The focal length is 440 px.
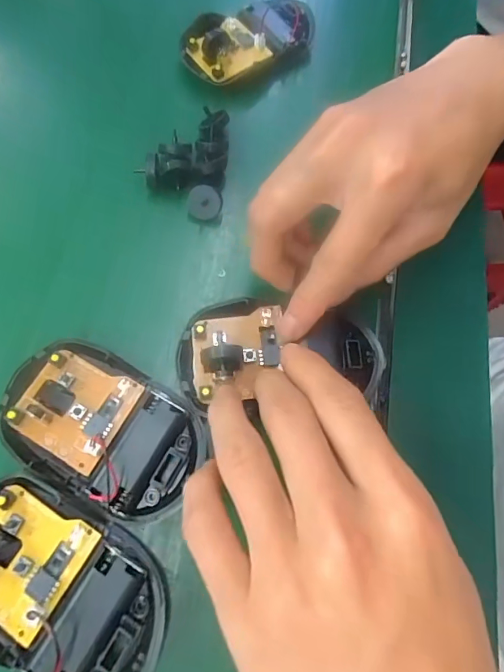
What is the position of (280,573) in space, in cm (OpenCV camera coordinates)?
(0.8, 6.8, 13.9)

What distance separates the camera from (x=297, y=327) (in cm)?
21.2

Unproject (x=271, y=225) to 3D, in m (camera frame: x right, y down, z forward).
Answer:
(0.008, -0.049, 0.188)

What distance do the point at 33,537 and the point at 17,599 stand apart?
0.022 metres

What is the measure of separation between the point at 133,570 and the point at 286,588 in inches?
3.16

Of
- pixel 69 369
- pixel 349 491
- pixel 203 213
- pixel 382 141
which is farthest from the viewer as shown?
pixel 203 213

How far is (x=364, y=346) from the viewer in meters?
0.226

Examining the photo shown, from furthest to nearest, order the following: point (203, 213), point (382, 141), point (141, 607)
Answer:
point (203, 213), point (141, 607), point (382, 141)

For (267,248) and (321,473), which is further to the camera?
(267,248)

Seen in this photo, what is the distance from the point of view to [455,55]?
0.649 ft

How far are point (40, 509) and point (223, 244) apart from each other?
0.154m

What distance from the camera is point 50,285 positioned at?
109.9cm

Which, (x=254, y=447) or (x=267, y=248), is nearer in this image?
(x=254, y=447)

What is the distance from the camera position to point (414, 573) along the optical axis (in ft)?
0.436

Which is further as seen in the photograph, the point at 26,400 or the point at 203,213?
the point at 203,213

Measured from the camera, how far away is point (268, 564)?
14.1cm

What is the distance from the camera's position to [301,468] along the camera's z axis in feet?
0.497

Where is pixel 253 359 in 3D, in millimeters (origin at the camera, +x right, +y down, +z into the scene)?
(0, 10, 219)

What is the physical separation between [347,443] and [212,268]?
0.127 metres

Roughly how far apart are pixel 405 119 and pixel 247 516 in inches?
6.31

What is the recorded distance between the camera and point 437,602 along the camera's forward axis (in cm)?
13.3

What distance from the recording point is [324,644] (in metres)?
0.131

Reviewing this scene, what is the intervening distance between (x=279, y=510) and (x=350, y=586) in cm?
2.8
